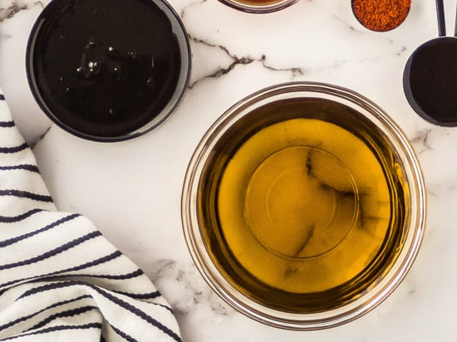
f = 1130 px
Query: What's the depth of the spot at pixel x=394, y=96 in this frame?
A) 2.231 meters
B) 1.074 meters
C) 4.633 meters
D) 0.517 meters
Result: D
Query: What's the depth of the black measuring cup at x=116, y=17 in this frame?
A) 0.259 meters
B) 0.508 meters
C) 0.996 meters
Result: B
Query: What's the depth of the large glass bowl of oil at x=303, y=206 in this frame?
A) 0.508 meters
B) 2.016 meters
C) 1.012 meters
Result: A
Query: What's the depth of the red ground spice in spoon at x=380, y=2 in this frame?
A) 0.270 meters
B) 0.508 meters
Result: B
